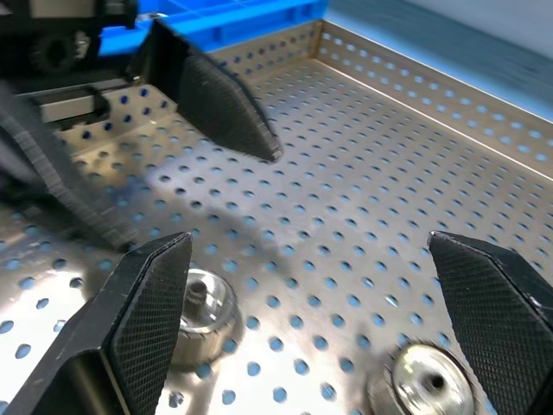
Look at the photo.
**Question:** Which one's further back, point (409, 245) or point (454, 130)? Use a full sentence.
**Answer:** Of the two, point (409, 245) and point (454, 130), the farther is point (454, 130).

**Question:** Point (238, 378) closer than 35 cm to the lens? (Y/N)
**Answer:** Y

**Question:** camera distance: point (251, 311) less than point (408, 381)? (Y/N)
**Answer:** N

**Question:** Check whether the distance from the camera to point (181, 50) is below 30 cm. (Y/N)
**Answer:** Y

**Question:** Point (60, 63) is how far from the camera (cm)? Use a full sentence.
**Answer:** The camera sees point (60, 63) at a depth of 11 cm.

